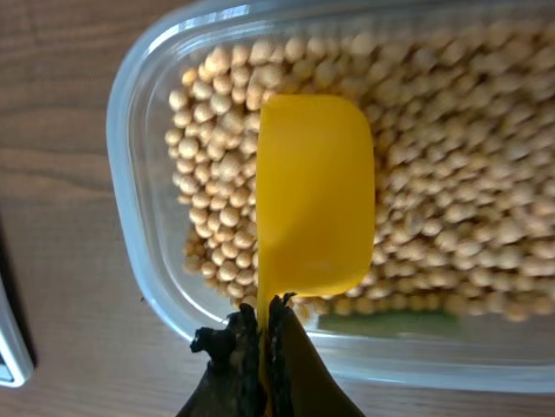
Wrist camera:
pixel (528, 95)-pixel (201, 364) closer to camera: Pixel (528, 95)
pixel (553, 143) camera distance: 12 centimetres
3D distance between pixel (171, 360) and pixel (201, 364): 2 centimetres
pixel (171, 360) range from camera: 24 centimetres
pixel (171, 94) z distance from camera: 12 centimetres
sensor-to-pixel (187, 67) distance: 12 centimetres
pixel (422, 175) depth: 13 centimetres
